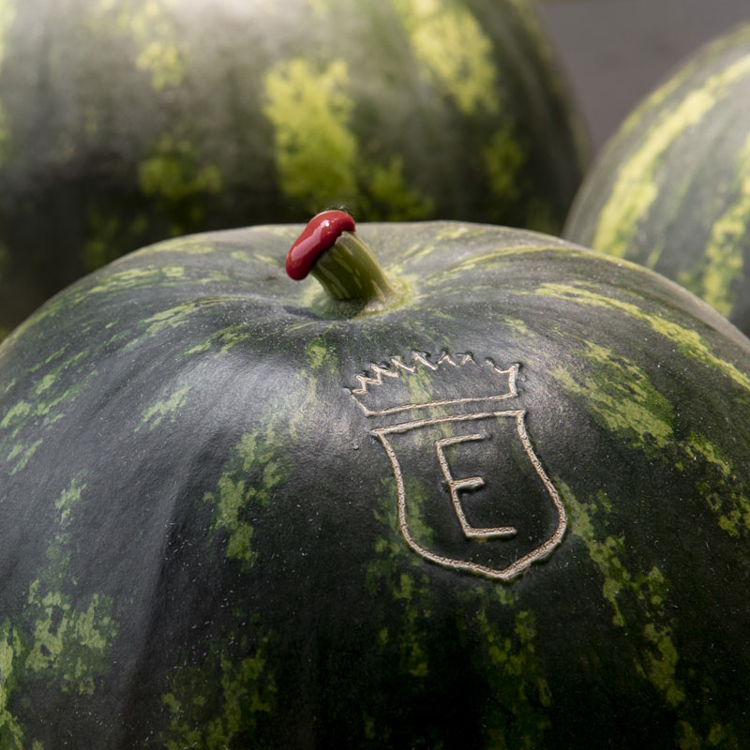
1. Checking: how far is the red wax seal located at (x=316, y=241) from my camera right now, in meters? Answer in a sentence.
The red wax seal located at (x=316, y=241) lies at roughly 0.447 m from the camera.
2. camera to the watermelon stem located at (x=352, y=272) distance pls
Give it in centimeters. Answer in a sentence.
Seen from the camera, the watermelon stem located at (x=352, y=272) lies at a depth of 45.3 cm.
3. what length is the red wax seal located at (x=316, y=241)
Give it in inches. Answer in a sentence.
The object referred to as the red wax seal located at (x=316, y=241) is roughly 0.9 in long.
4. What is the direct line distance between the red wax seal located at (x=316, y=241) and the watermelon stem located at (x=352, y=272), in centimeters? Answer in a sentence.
The straight-line distance between the red wax seal located at (x=316, y=241) and the watermelon stem located at (x=352, y=272) is 1.4 cm.
